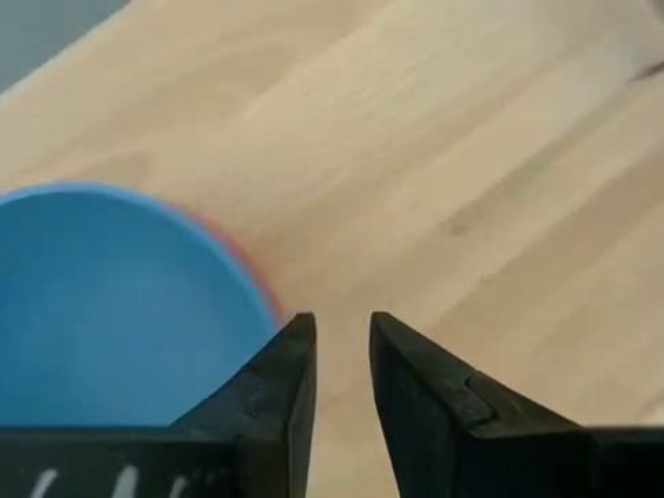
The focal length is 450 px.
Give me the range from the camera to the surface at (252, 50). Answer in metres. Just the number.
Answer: 0.235
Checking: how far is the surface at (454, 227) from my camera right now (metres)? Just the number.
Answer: 0.398
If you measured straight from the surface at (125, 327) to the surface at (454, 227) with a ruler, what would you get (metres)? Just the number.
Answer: 0.282
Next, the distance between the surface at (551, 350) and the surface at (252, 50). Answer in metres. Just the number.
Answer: 0.355
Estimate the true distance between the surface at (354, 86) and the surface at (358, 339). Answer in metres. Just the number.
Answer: 0.223
